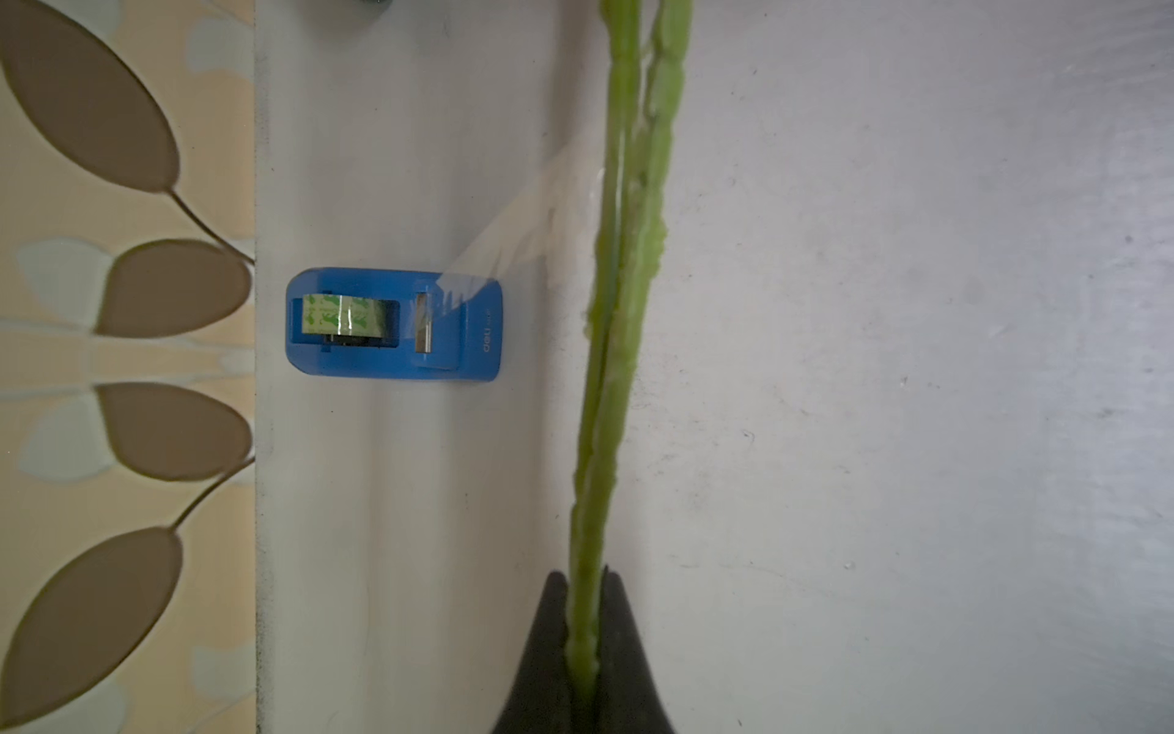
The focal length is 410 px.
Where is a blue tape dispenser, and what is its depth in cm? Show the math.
Position in the image: (369, 322)
Edges: (287, 320), (502, 328)
Size in pixels = sqrt((502 - 287)**2 + (328 - 320)**2) = 215 px
True size ~ 11.6 cm
Distance from the camera = focal length * true size / size in pixels = 410 * 11.6 / 215 = 22.1 cm
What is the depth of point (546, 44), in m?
0.205
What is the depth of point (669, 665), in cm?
17.9
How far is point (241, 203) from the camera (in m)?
0.349
